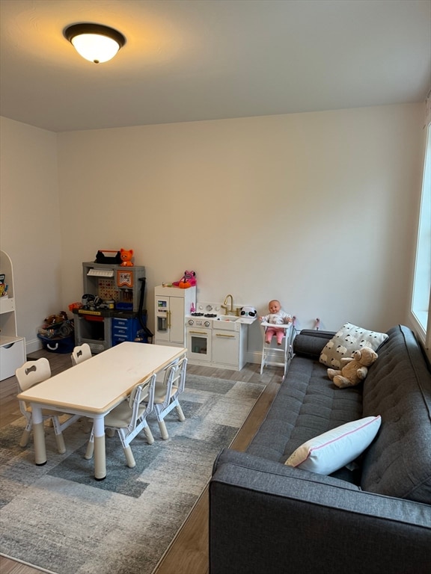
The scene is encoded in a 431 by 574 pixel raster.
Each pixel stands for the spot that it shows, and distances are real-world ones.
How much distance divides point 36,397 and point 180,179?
3.13 meters

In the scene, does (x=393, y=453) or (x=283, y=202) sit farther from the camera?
(x=283, y=202)

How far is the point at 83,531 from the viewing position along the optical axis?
2.04 metres

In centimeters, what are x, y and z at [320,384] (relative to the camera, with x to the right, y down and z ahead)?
(79, 74, 296)

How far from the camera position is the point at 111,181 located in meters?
5.03

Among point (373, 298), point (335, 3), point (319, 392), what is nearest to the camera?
point (335, 3)

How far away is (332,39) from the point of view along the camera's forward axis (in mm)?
2502

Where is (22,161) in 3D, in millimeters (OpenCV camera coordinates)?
(-2309, -1502, 4707)

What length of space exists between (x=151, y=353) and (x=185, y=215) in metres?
2.08

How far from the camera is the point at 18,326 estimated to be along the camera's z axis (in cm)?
481

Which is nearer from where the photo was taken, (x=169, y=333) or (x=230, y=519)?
(x=230, y=519)

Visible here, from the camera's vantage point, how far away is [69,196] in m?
5.27

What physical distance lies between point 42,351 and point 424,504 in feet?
15.6

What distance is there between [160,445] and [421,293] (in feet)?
8.57

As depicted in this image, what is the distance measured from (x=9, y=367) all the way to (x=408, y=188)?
14.6 ft

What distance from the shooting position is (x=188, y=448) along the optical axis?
2830 mm

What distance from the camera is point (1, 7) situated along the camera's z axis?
2207 mm

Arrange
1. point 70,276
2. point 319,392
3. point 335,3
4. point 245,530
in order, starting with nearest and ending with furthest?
point 245,530 → point 335,3 → point 319,392 → point 70,276

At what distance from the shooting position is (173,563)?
1.86 metres

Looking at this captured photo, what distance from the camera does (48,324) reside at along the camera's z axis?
5.14 m

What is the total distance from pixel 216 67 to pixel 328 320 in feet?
8.87

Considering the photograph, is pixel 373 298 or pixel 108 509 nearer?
pixel 108 509

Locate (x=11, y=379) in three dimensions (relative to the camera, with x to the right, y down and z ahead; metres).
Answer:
(-2.12, 0.96, 4.09)
